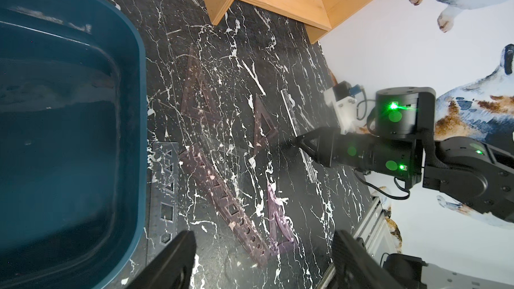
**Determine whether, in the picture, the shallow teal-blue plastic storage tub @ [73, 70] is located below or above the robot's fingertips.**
above

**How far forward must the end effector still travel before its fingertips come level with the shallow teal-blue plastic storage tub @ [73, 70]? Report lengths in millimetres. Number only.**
150

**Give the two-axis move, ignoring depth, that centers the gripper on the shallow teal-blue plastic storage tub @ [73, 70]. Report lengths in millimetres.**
left 207, up 51

